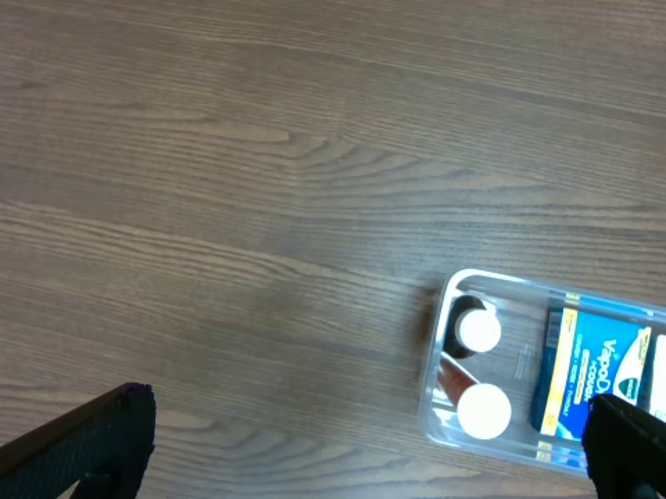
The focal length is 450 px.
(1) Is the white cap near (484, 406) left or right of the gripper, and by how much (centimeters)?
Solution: right: 7.4 cm
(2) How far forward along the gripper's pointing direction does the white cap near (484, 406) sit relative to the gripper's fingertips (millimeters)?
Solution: about 143 mm
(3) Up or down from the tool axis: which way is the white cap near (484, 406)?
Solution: down
